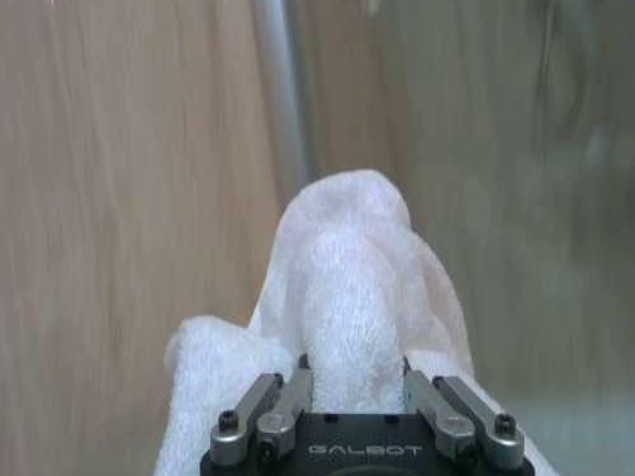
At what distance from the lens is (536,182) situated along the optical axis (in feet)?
1.37

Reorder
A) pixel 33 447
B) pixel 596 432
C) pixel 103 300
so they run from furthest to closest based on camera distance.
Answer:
pixel 596 432 > pixel 103 300 > pixel 33 447

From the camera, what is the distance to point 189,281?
34.5cm

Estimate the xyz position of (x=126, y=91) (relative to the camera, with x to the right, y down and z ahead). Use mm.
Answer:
(-140, -81, 308)

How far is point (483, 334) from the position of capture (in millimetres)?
487

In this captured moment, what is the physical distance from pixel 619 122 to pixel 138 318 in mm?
435

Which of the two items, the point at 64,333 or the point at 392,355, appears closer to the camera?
the point at 392,355

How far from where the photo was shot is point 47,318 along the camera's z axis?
250mm

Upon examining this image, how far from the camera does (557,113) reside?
402mm

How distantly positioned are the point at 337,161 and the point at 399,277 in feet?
0.92

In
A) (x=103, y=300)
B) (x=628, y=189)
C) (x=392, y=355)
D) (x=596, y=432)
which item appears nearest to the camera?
(x=392, y=355)

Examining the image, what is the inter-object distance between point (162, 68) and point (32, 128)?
113 millimetres

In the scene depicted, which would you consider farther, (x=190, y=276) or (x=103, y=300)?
(x=190, y=276)

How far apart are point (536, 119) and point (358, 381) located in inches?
14.07

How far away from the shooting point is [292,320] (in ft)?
0.73

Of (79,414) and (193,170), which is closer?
(79,414)

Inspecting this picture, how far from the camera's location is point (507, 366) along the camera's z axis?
476 millimetres

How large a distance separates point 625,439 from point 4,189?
571 mm

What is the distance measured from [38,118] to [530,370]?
497 millimetres

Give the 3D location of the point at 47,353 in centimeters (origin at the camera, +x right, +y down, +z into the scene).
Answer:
(-15.9, 5.1, 24.9)

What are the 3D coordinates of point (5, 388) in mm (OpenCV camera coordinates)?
(-169, 61, 230)

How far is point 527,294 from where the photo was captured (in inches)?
19.00

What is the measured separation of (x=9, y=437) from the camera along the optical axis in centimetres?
23.0
